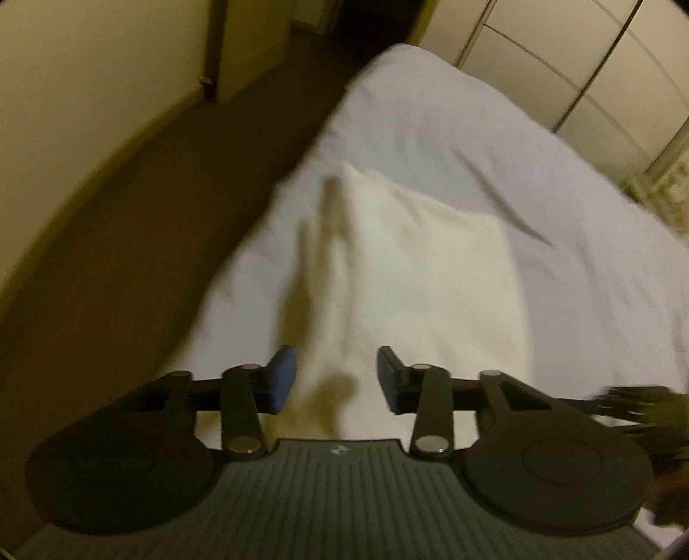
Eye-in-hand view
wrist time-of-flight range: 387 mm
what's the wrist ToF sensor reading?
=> 387 mm
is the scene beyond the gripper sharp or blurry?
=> Blurry
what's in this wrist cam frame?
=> A black two-jaw gripper is held over a cream folded cloth lying on a bed with a pale cover, with a dark floor and a wall to the left.
Depth-wise, the dark floor at (129, 224) or point (428, 417): which comes first? Format: JSON
=> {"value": "point (428, 417)"}
